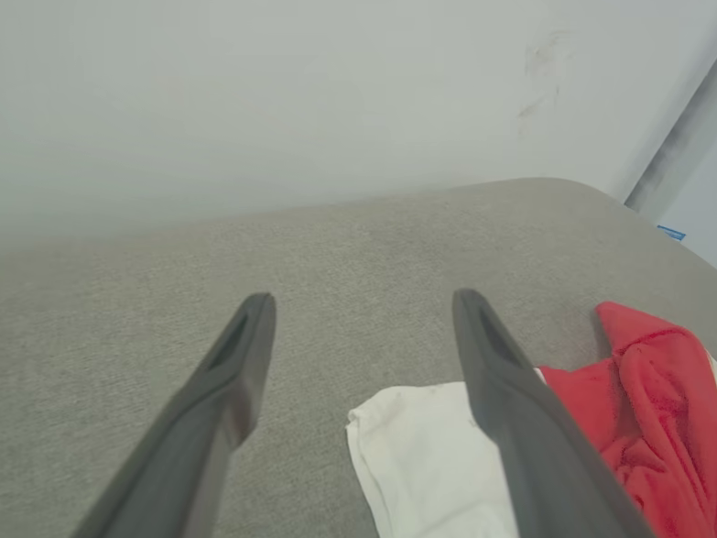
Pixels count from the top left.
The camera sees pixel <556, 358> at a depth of 321 mm.
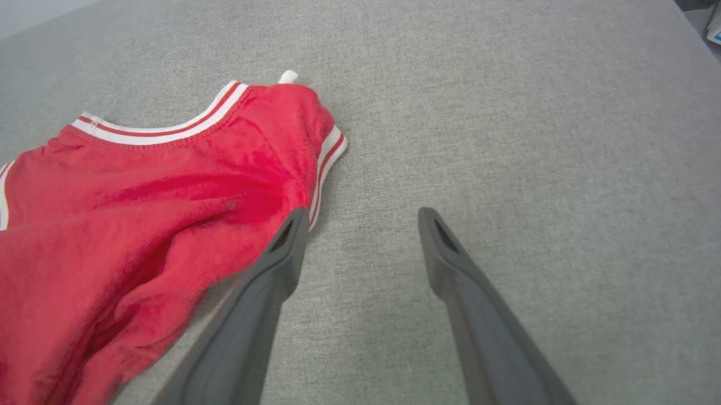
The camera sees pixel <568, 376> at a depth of 127 mm.
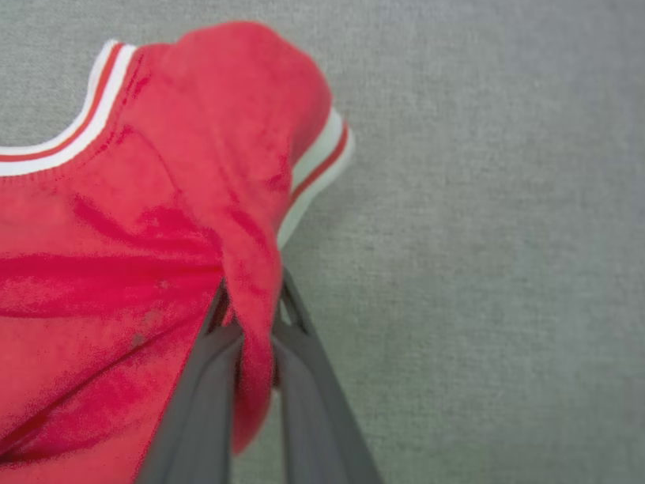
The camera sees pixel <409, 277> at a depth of 152 mm.
